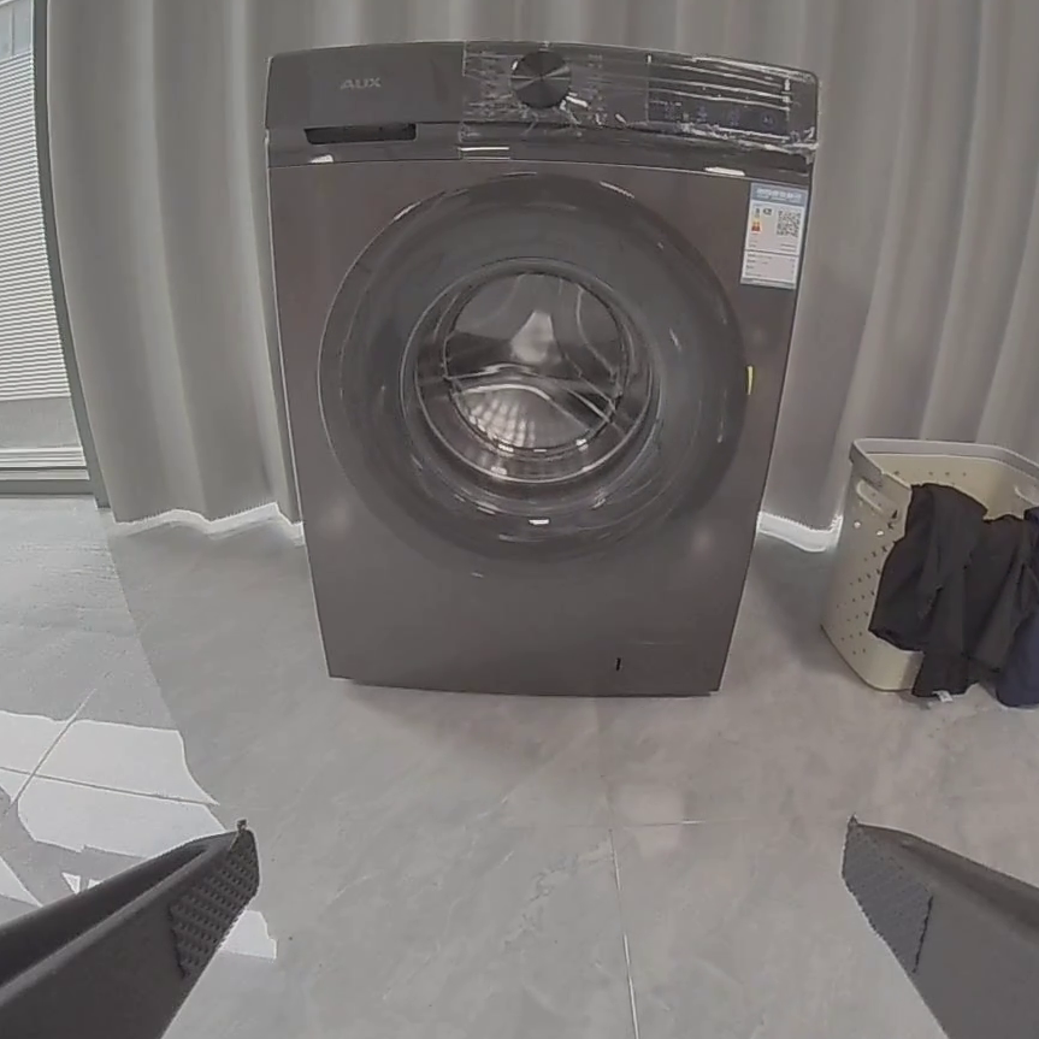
**I need the washing machine @ x=533, y=252 at the basket @ x=1008, y=483. Do I move it left or right in the picture?**
Right

**I'm curious, is the washing machine @ x=533, y=252 wider than 26cm?**
Yes

**camera-relative depth of the washing machine @ x=533, y=252 versus the basket @ x=1008, y=483: closer or farther?**
Closer

**Vertically in the frame, which direction is the basket @ x=1008, y=483 from the washing machine @ x=533, y=252: down or up?**
Down

